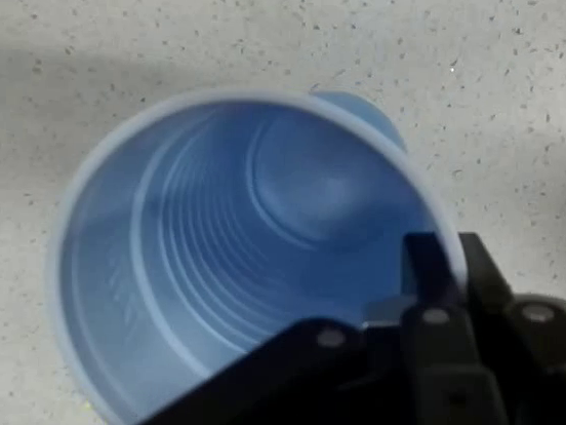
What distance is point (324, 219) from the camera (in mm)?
255

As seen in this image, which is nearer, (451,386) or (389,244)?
(451,386)

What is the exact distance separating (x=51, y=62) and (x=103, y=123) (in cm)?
3.8

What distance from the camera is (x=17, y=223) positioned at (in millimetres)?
419

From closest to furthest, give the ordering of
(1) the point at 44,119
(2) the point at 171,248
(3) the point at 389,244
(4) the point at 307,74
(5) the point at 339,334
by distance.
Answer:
(5) the point at 339,334
(2) the point at 171,248
(3) the point at 389,244
(4) the point at 307,74
(1) the point at 44,119

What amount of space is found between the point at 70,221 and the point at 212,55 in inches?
8.00

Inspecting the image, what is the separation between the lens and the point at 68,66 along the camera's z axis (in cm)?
37.0

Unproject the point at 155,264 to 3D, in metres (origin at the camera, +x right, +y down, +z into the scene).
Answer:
(-0.034, 0.014, 0.200)

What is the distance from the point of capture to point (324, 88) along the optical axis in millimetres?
359

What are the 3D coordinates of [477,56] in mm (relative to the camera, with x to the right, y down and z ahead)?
(89, -71, 342)

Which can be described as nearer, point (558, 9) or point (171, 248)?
point (171, 248)

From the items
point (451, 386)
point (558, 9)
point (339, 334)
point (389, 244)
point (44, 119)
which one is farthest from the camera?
point (44, 119)

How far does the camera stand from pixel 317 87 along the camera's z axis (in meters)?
0.359

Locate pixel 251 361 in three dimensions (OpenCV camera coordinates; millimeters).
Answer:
(-5, 23, 115)

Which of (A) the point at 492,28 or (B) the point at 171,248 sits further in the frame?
(A) the point at 492,28

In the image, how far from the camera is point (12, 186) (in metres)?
0.407

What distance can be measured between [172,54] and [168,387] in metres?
0.210

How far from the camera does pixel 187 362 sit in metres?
0.197

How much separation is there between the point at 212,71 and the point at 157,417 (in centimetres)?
27.6

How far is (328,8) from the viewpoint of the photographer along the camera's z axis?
339 mm

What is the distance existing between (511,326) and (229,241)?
119mm

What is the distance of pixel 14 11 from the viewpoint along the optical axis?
1.181 ft

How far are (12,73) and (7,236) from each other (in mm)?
97
